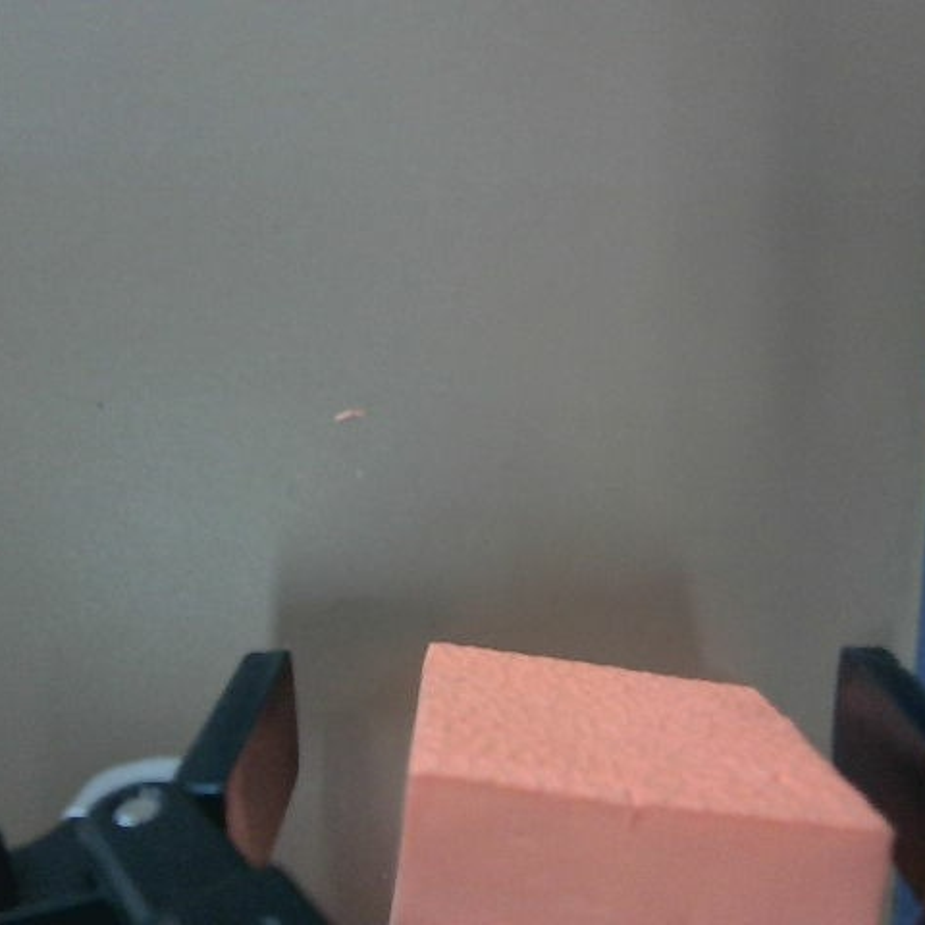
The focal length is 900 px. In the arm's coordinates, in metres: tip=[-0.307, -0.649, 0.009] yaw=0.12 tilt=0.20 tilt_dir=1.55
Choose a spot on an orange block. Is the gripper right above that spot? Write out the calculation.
Orange block: pixel (582, 794)
Where the gripper would land: (562, 678)
Offset right in the image ≈ -0.001 m
Offset up in the image ≈ 0.000 m
Image right, in the arm's axes = (cos(yaw), sin(yaw)) = (cos(0.12), sin(0.12)) = (0.993, 0.120)
Image up, in the arm's axes = (-sin(yaw), cos(yaw)) = (-0.120, 0.993)
Move = offset right × image right + offset up × image up = -0.001 × (0.993, 0.120) + 0.000 × (-0.120, 0.993) = (-0.001, 0.000) m
Goal = tip + move = (-0.307, -0.649) + (-0.001, 0.000) = (-0.308, -0.649) m
Distance to move = √((-0.001)² + 0.000²) = 0.001 m
Lined up (within 0.02 m)? 0.001 < 0.02, so yes
